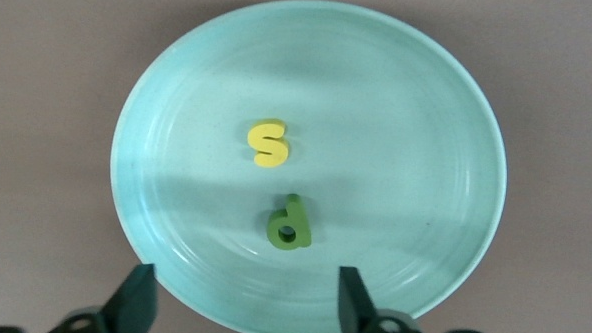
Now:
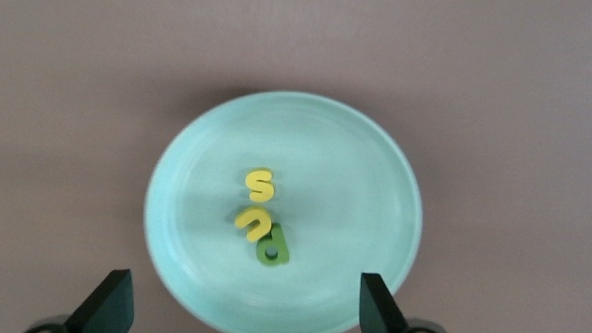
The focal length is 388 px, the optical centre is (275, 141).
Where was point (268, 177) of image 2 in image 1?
[279, 133]
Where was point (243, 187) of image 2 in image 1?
[245, 146]
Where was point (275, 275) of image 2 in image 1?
[293, 260]
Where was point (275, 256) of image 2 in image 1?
[292, 236]
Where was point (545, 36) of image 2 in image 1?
out of view
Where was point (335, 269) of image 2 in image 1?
[374, 255]
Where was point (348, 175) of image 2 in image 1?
[396, 129]
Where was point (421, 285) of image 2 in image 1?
[493, 277]
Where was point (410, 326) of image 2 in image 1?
on the gripper
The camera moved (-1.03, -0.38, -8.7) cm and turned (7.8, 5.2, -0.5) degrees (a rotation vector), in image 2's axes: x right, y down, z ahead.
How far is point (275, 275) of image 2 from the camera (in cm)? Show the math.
Same point in image 1: (293, 260)
Lens distortion: small
With the camera's turn undone = (293, 260) rotated by (-7.8, -5.2, 0.5) degrees = (256, 321)
Shift in y = 321 - 275 = 46 px
Pixels from centre = 321 - 141 = 180 px
Depth = (focal length * move down - pixels from centre * move ahead) / shift = (388 * (-0.38) - 180 * (-8.7)) / 46 = (-147.44 - (-1566)) / 46 = 1418.56 / 46 = 30.8 cm
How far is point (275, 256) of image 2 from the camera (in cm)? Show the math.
Same point in image 1: (292, 236)
Lens distortion: small
With the camera's turn undone = (292, 236) rotated by (-7.8, -5.2, 0.5) degrees = (256, 294)
Shift in y = 294 - 256 = 38 px
Pixels from centre = 294 - 141 = 153 px
Depth = (focal length * move down - pixels from centre * move ahead) / shift = (388 * (-0.38) - 153 * (-8.7)) / 38 = (-147.44 - (-1331.1)) / 38 = 1183.66 / 38 = 31.1 cm
